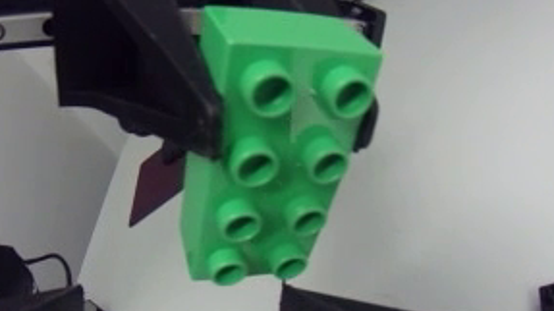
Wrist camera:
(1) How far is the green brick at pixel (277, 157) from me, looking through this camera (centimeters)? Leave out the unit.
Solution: 9
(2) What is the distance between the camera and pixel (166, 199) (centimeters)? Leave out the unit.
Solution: 67
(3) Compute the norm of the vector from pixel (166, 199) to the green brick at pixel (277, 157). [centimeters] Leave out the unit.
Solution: 61
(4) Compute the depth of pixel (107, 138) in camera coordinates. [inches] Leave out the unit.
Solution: 113
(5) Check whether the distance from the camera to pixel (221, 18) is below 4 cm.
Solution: nope
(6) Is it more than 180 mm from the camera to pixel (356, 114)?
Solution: nope
